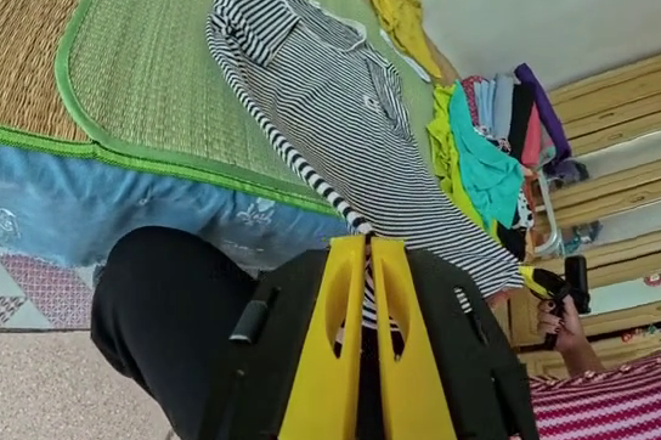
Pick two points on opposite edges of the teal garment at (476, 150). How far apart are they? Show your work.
Actual size: about 62.7 cm
Opposite edges: (449, 103), (515, 216)
Size in the image = sqrt((515 - 449)^2 + (216 - 103)^2) = 131 px
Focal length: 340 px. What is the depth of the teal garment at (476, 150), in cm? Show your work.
Distance from the camera = focal length * actual size / size in the image = 340 * 62.7 / 131 = 162.7 cm
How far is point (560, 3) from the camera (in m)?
1.521
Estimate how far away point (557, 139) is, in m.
1.942
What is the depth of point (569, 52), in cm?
194.5
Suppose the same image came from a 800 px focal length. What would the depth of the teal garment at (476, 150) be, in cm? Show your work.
Distance from the camera = focal length * actual size / size in the image = 800 * 62.7 / 131 = 382.9 cm
